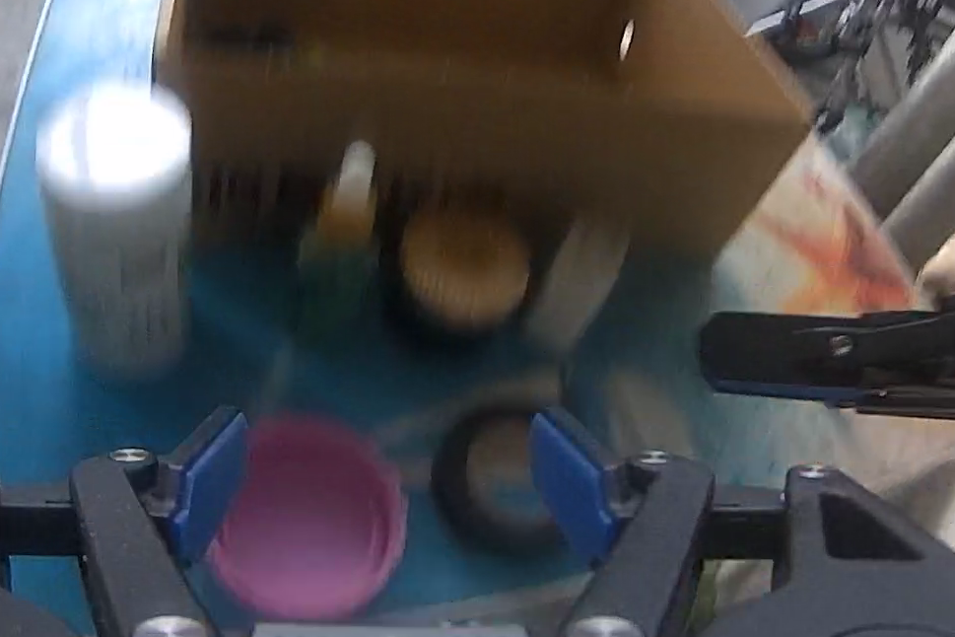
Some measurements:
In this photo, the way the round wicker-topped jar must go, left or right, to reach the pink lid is left.
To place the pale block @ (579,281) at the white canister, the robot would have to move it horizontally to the left in the image.
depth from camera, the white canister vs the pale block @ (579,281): closer
